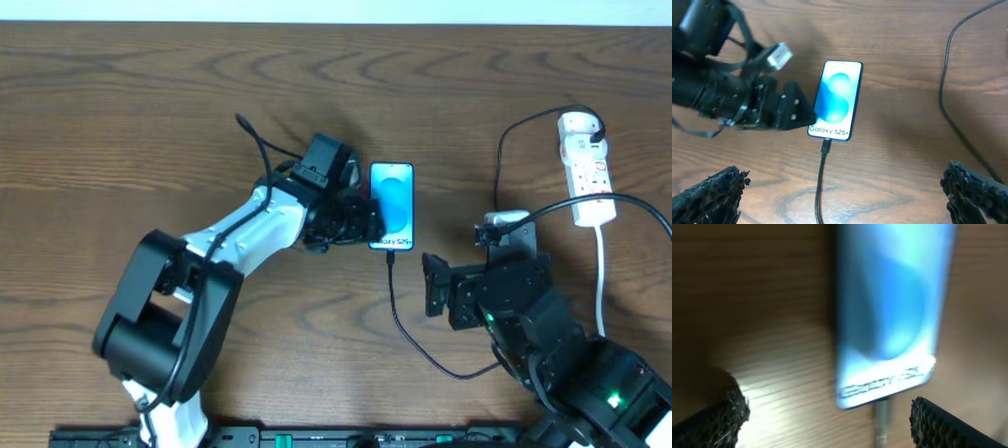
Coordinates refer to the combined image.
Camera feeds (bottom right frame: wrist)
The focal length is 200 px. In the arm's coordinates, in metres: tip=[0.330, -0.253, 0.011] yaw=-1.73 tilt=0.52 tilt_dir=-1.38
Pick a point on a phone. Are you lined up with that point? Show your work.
Phone: pixel (891, 311)
Going straight down, the gripper lands at: (811, 390)
Offset right in the image ≈ 0.044 m
Offset up in the image ≈ 0.041 m
Image right, in the arm's axes = (cos(yaw), sin(yaw)) = (cos(-1.73), sin(-1.73)) = (-0.159, -0.987)
Image up, in the arm's axes = (-sin(yaw), cos(yaw)) = (0.987, -0.159)
Move = offset right × image right + offset up × image up = 0.044 × (-0.159, -0.987) + 0.041 × (0.987, -0.159) = (0.033, -0.050) m
Goal = tip + move = (0.330, -0.253) + (0.033, -0.050) = (0.363, -0.303) m
Distance to move = √(0.033² + (-0.050)²) = 0.060 m
Lined up (within 0.02 m)? 0.060 ≥ 0.02, so no
